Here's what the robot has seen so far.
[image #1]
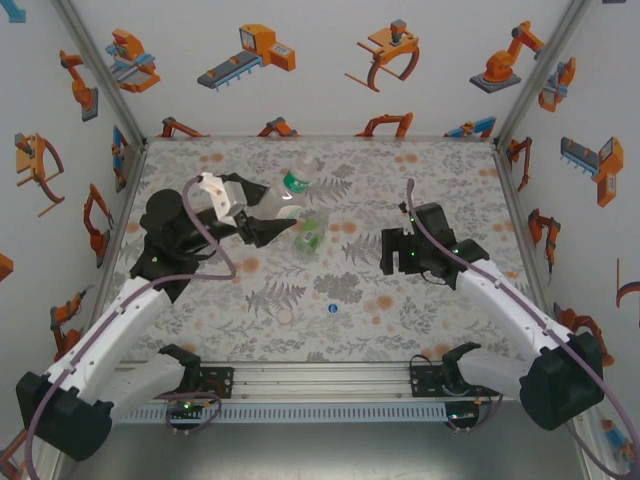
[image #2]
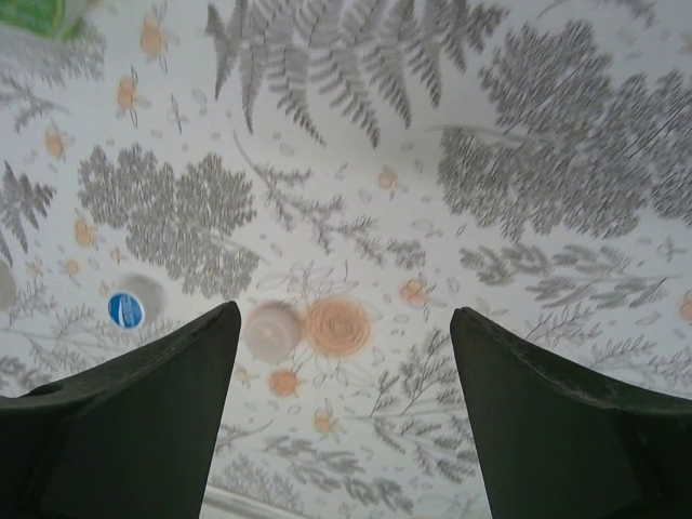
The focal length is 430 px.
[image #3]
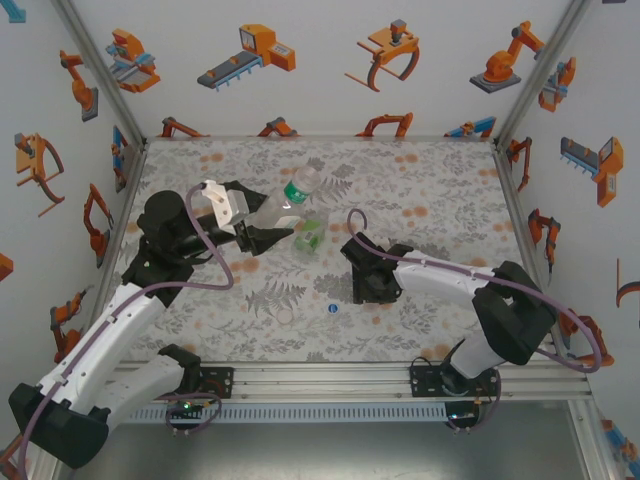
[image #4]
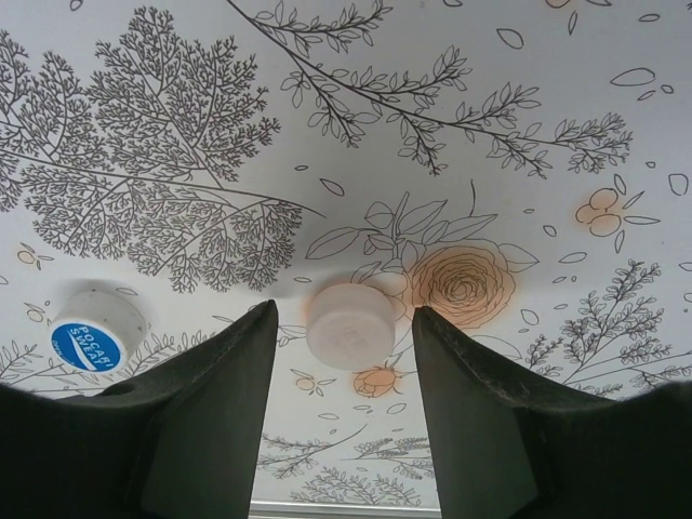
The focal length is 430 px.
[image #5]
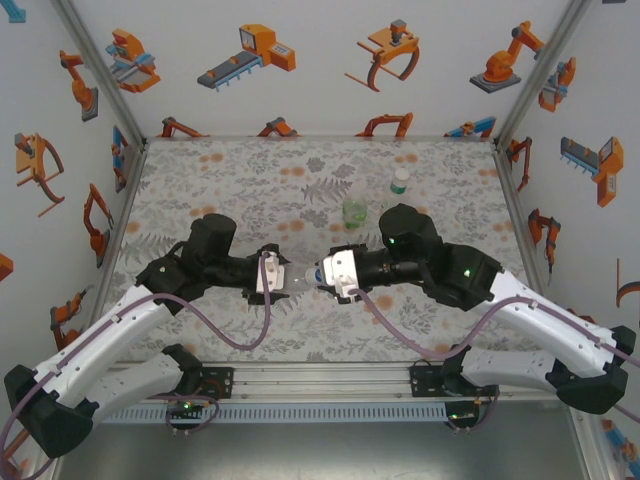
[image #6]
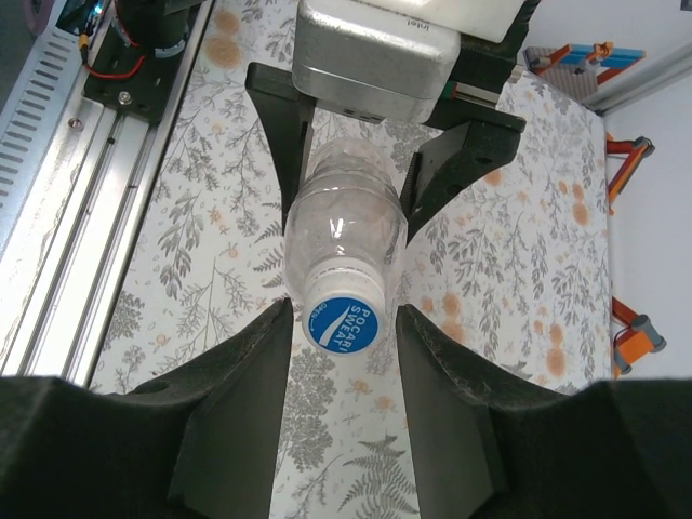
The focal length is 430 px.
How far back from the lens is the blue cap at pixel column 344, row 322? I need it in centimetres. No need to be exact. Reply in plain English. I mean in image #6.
The estimated depth of the blue cap at pixel column 344, row 322 from the camera is 15 centimeters.

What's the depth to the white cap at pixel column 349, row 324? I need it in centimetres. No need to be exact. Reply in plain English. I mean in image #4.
Along the camera's viewing axis, the white cap at pixel column 349, row 324 is 15 centimeters out.

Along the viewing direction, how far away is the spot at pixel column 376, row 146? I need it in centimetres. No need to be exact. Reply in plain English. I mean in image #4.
The camera depth at the spot at pixel column 376, row 146 is 13 centimeters.

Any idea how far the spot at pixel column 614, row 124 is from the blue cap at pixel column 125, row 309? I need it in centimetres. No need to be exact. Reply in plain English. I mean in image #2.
The direct distance between the spot at pixel column 614, row 124 and the blue cap at pixel column 125, row 309 works out to 30 centimeters.

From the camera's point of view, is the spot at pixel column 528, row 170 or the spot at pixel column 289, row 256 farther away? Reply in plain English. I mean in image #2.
Comparing the spot at pixel column 289, row 256 with the spot at pixel column 528, row 170, the object at greater depth is the spot at pixel column 289, row 256.

